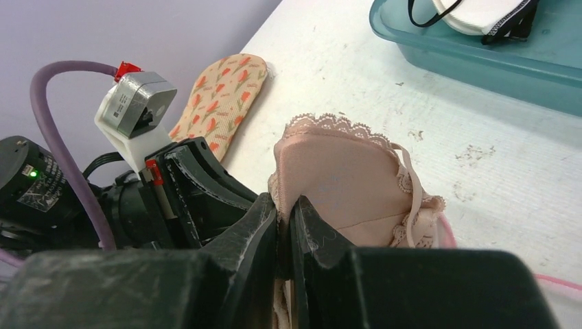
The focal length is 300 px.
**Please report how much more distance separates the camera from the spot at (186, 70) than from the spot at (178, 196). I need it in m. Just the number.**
0.481

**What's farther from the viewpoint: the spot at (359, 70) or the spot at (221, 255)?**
spot at (359, 70)

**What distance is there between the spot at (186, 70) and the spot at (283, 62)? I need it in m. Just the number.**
0.254

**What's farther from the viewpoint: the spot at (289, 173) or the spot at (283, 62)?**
spot at (283, 62)

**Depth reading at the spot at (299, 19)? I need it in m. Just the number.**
0.663

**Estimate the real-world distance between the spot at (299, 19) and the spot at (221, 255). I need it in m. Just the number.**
0.684

